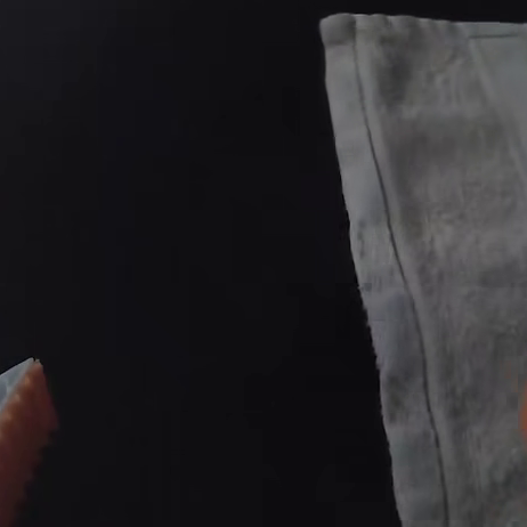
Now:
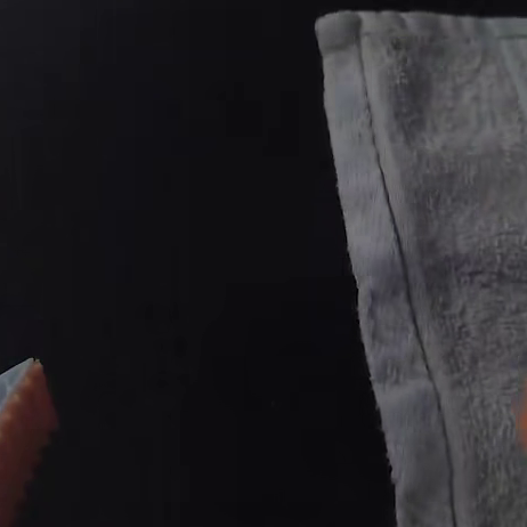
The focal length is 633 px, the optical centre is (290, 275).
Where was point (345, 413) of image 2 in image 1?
[339, 314]
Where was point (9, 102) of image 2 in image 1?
[61, 76]
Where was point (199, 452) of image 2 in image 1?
[219, 344]
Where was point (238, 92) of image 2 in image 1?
[256, 74]
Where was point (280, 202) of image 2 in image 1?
[288, 156]
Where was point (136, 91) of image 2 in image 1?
[172, 71]
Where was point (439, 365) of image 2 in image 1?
[416, 279]
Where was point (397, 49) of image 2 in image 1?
[384, 44]
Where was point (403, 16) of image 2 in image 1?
[389, 18]
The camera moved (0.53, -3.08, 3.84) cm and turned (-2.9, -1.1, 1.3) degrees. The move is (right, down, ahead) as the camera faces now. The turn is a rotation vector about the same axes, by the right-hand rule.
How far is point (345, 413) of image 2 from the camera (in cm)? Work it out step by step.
Match in image 1: (339, 314)
Lens distortion: small
Without the rotation = (339, 314) rotated by (2.9, 1.1, -1.3) degrees = (352, 281)
Shift in y = 281 − 413 = -132 px
Pixels from centre = 281 − 275 = 6 px
Depth = (focal length × move down − pixels from centre × move ahead) ÷ shift = (633 × (-3.08) − 6 × 3.84) ÷ (-132) = (-1949.64 − 23.04) ÷ (-132) = -1972.68 ÷ (-132) = 14.9 cm
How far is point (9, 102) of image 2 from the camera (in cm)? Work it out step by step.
Match in image 1: (61, 76)
Lens distortion: too large to triangulate
Depth by eye ≈ 18.4 cm
